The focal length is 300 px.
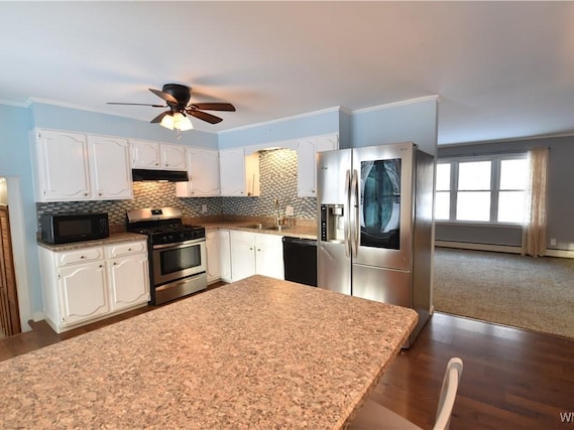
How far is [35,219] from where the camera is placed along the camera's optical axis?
338 cm

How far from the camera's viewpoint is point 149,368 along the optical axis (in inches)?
35.5

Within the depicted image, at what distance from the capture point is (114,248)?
3386 millimetres

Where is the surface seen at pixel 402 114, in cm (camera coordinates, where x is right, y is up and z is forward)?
(126, 110, 322)

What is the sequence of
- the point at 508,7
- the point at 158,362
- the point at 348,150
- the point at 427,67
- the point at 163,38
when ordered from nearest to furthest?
the point at 158,362 < the point at 508,7 < the point at 163,38 < the point at 427,67 < the point at 348,150

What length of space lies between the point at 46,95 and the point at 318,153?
2710 millimetres

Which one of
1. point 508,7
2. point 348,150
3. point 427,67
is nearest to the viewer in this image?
point 508,7

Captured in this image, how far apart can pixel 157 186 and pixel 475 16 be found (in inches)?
160

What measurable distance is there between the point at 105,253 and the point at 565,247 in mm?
7698

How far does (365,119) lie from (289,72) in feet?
4.68

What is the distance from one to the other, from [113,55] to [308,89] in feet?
5.13

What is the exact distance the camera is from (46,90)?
2.85 metres

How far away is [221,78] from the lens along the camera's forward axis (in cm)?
252

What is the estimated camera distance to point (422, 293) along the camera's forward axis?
295cm

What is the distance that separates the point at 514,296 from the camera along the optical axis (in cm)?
381

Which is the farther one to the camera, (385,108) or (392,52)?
(385,108)

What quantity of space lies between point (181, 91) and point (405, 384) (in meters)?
3.00

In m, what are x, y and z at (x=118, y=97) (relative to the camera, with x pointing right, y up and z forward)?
(-1.67, 1.18, 3.04)

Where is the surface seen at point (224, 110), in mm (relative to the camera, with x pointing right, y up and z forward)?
(-547, 925, 2657)

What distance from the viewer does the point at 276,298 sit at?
56.5 inches

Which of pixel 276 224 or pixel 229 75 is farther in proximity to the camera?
pixel 276 224

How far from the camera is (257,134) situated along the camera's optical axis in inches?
168
